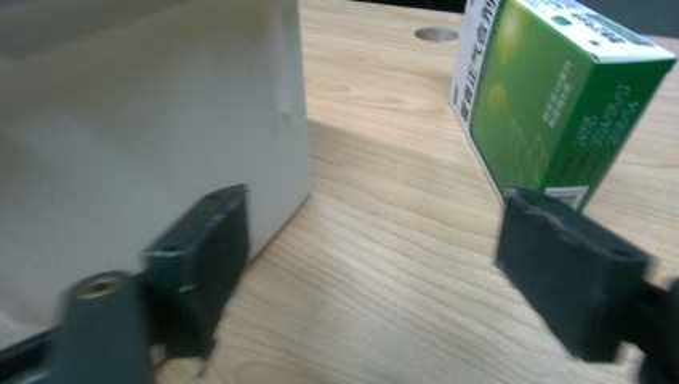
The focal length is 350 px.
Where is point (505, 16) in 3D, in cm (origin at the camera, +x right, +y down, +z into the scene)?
(8.6, -9.0, 17.9)

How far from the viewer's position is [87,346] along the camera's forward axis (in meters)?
0.05

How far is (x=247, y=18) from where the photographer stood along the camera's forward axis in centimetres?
10.9

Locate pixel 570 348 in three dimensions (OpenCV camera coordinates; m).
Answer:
(0.047, 0.032, 0.070)

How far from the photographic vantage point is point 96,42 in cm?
7.6

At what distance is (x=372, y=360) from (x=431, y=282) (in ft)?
0.15

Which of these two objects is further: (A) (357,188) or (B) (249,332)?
(A) (357,188)

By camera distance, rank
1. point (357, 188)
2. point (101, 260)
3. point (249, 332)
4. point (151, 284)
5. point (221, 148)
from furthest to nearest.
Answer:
point (357, 188), point (249, 332), point (221, 148), point (101, 260), point (151, 284)

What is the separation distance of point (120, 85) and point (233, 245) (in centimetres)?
4.8

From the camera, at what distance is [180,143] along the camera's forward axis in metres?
0.10

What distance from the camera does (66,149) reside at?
0.257ft

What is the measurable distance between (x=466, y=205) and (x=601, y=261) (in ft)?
0.44

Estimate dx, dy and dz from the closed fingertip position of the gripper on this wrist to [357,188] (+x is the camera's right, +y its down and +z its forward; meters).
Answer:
(0.003, -0.009, 0.096)

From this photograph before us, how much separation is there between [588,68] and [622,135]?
3.6 centimetres

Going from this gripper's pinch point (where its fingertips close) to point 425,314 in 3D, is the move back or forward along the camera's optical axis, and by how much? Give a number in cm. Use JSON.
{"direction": "forward", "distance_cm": 3.6}

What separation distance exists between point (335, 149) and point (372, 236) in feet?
0.26

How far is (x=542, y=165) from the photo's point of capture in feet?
0.50

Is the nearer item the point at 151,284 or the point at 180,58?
the point at 151,284

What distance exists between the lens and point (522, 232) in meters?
0.09

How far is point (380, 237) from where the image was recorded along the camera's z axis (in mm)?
181

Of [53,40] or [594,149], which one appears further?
[594,149]

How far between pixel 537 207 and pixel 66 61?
109 millimetres

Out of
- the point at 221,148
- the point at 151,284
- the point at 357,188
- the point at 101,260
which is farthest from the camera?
the point at 357,188

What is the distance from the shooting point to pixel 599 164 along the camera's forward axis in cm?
14.6

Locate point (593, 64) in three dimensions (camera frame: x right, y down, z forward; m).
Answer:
(0.087, -0.044, 0.118)

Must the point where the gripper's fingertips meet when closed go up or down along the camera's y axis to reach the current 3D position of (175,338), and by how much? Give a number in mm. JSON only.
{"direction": "down", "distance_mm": 21}

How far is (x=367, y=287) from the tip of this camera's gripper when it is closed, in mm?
60
